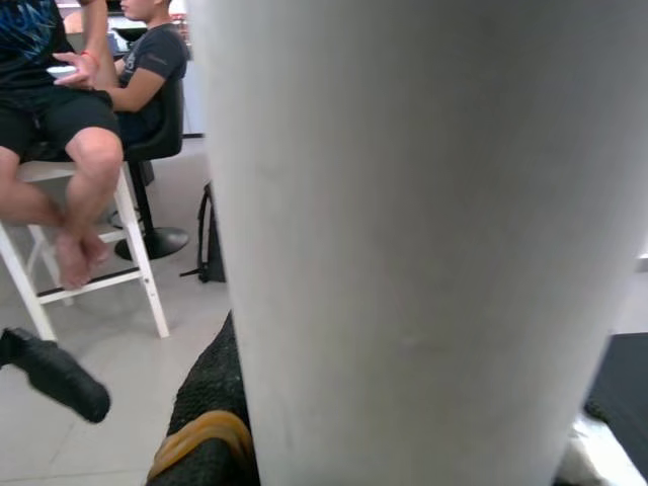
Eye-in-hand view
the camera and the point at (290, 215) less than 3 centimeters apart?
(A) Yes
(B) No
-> (B) No
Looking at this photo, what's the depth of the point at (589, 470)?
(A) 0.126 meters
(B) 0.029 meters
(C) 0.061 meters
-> (C) 0.061 meters
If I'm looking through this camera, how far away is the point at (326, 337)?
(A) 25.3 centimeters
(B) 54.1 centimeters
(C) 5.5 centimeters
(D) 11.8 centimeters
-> (C) 5.5 centimeters
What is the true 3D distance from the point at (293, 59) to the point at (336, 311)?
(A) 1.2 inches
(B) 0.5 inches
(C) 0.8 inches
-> (A) 1.2 inches
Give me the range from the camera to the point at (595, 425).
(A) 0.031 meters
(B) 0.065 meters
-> (B) 0.065 meters
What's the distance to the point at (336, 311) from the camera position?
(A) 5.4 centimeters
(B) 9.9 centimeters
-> (A) 5.4 centimeters
